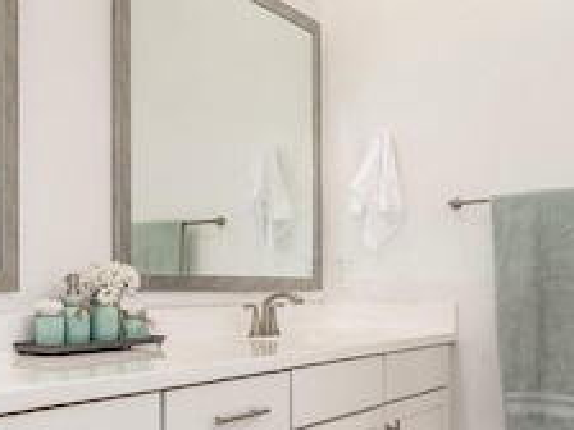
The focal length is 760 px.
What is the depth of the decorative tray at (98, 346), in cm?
169.4
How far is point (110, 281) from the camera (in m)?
1.85
